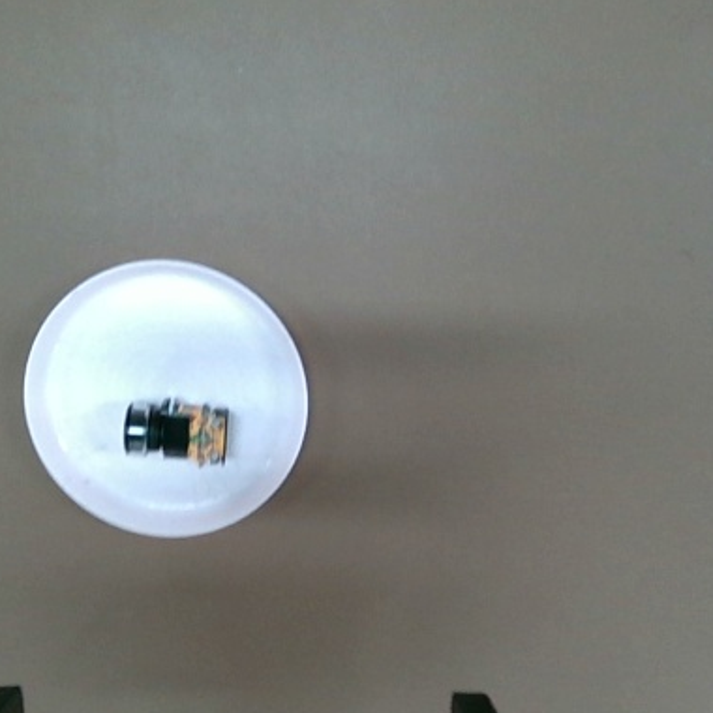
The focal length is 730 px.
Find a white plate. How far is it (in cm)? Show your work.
Pixel: (151, 331)
Edges: (25, 398), (306, 398)
Apparent size = 306 − 25 = 281 px
True size ≈ 18.5 cm
Depth = focal length × true size ÷ apparent size = 730 × 18.5 ÷ 281 = 48.1 cm
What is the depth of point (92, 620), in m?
0.542
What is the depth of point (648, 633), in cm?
54.9
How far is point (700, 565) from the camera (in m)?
0.534
